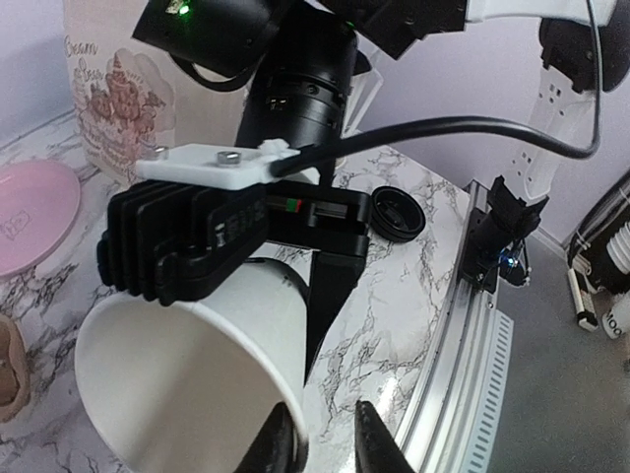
- what depth is the point at (x=184, y=109) at
- 0.278 meters or so.
- Tell me the distance from the viewpoint to the point at (x=489, y=291).
- The depth is 0.460 meters.
- distance from camera to the point at (x=44, y=318)?
- The camera is 0.254 meters from the point at (x=44, y=318).
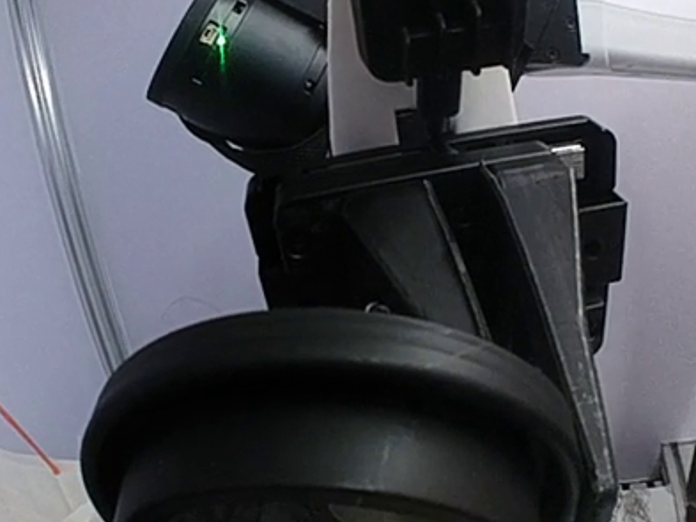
- what depth is the point at (x=103, y=115) at
- 0.738 meters or so.
- Tell me the distance from the viewpoint to the point at (x=440, y=179).
- The depth is 0.134 meters.
- distance from camera to the point at (x=172, y=69)?
- The camera is 0.192 meters from the point at (x=172, y=69).
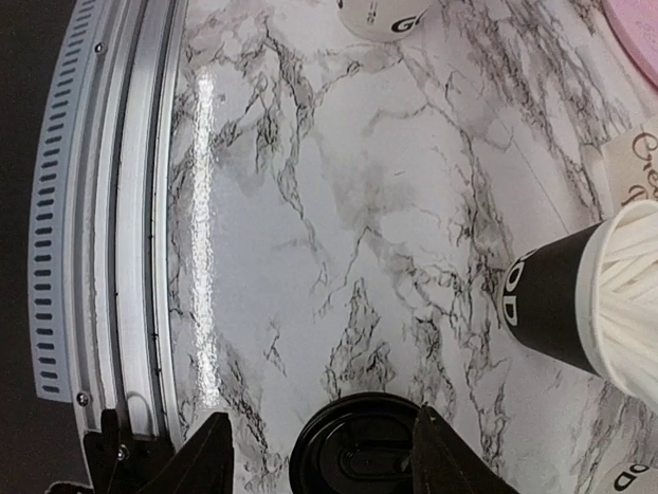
- what depth is the point at (x=451, y=337) at
- 0.217 meters or so.
- Tell me the distance from the viewpoint to the point at (x=299, y=52).
- The depth is 0.236 meters.
- distance from camera to the point at (x=233, y=334)?
- The camera is 0.211 meters from the point at (x=233, y=334).
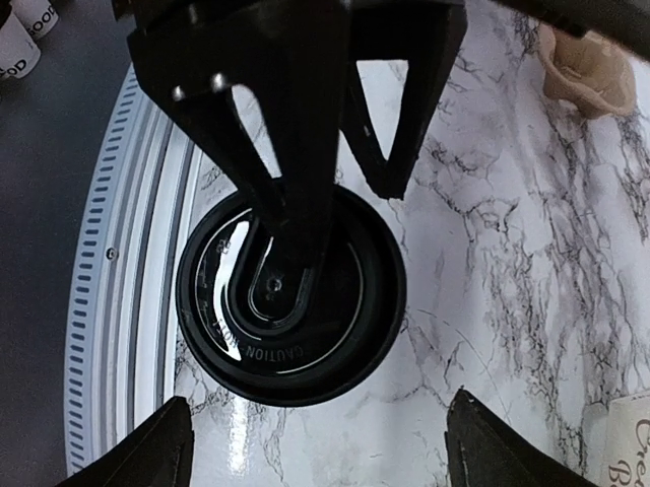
- what depth is the point at (x=254, y=353) at
- 0.111 meters or so.
- Tell me the distance from the viewpoint to the point at (x=82, y=423).
- The depth is 0.235 meters.
- distance from camera to the point at (x=588, y=70)?
- The camera is 0.241 meters from the point at (x=588, y=70).
